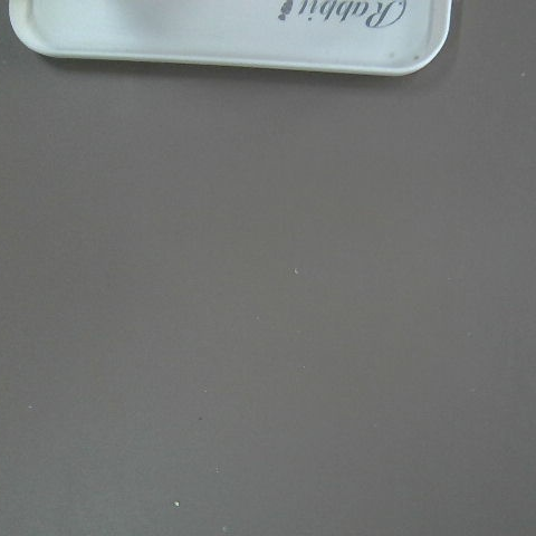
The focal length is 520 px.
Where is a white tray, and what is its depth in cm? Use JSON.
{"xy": [229, 32], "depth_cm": 36.3}
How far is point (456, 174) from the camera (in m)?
0.356
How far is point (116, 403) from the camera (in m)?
0.365
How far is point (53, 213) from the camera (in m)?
0.371
